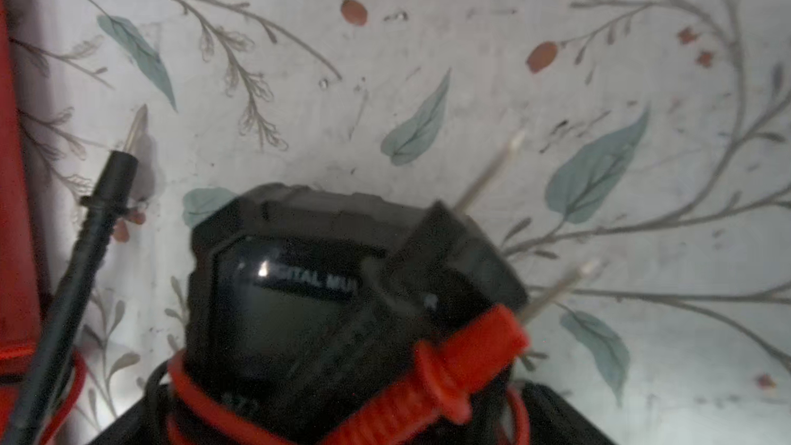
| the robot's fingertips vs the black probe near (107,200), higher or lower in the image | lower |
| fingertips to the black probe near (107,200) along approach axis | 28 millimetres |
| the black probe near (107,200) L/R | left |
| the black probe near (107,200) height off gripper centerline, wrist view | 42 millimetres up |
